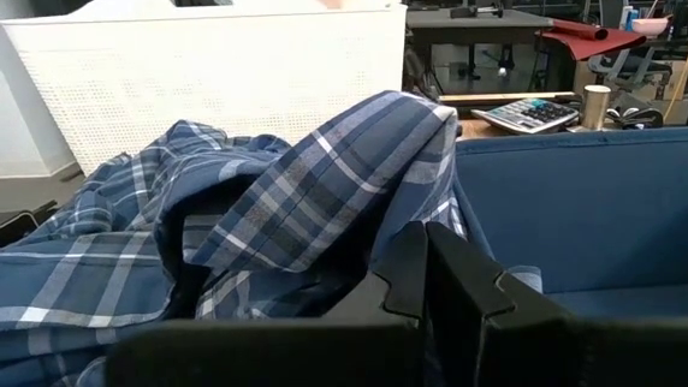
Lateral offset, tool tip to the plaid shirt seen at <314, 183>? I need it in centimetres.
left 3.0
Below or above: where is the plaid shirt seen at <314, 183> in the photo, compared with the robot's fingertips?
above
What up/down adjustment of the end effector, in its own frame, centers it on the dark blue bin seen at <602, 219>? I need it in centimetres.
down 8.3
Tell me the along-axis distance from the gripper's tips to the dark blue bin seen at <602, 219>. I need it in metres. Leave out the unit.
0.172
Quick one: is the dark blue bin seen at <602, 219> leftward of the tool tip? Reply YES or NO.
NO
